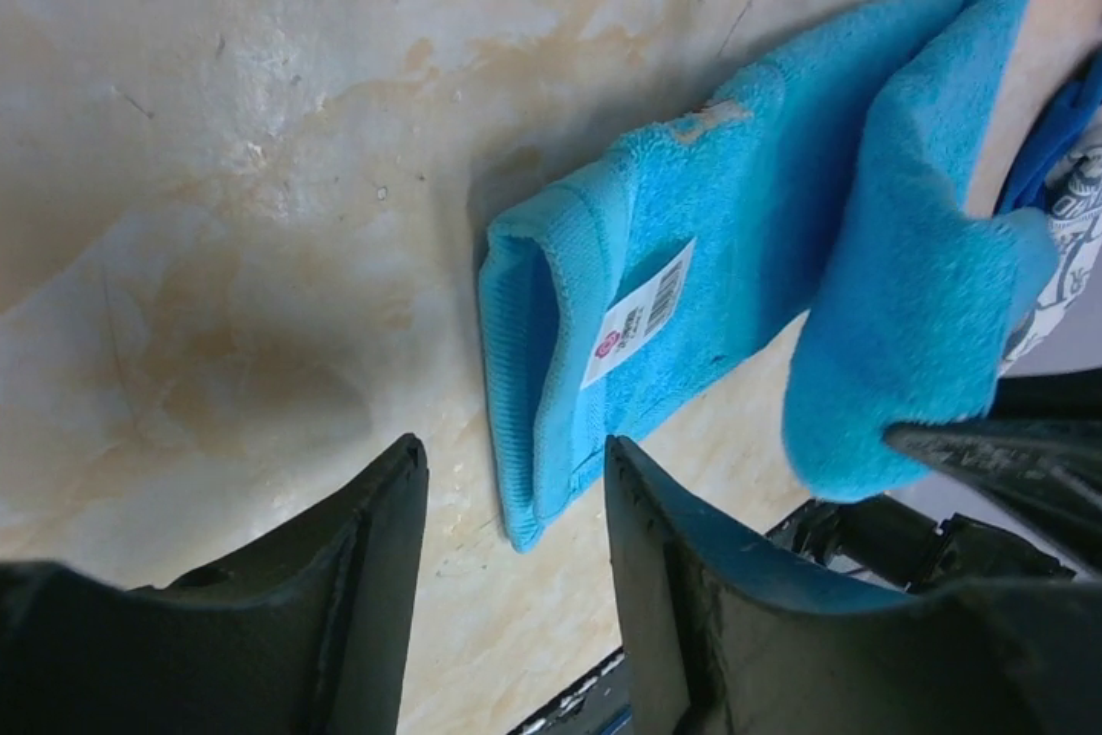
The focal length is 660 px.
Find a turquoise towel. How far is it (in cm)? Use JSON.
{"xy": [938, 274], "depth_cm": 15.6}
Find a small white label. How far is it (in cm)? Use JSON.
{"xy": [640, 313], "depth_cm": 17.7}
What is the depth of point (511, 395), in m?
0.169
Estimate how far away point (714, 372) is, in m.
0.239
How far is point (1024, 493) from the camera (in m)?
0.183
